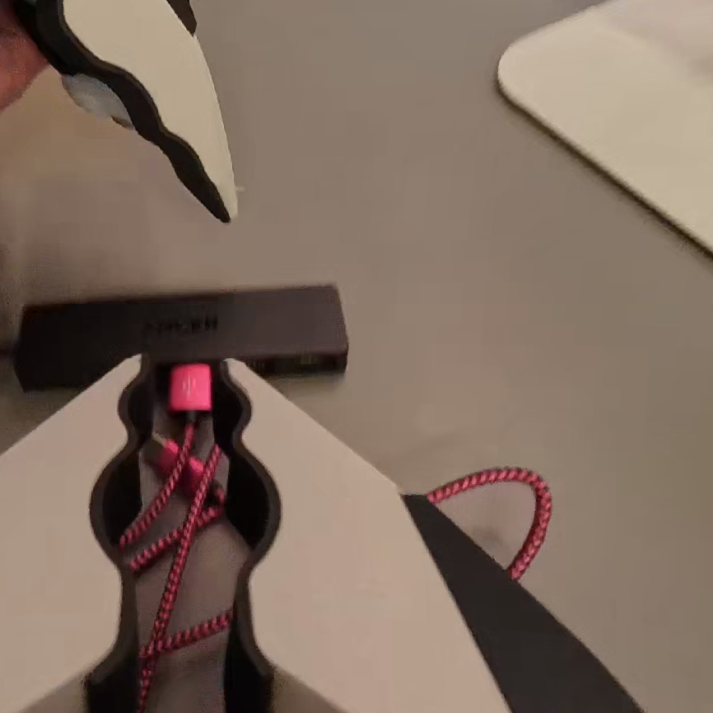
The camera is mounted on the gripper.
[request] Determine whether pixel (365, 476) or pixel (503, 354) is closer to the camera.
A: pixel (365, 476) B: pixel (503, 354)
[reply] A
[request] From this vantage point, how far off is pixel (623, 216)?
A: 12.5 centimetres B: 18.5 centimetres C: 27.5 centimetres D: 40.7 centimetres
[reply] C
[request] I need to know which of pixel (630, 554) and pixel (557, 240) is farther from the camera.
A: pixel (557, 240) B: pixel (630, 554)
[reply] A
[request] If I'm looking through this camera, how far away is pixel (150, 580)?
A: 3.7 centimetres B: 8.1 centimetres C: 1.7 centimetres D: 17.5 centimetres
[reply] D
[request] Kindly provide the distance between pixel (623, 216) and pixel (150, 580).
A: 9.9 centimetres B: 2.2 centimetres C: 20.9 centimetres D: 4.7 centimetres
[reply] C
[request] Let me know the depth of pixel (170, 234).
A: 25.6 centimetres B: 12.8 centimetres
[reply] A
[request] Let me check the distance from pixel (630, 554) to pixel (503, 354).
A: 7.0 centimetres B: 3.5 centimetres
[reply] A
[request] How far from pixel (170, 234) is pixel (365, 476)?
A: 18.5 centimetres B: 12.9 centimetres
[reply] A
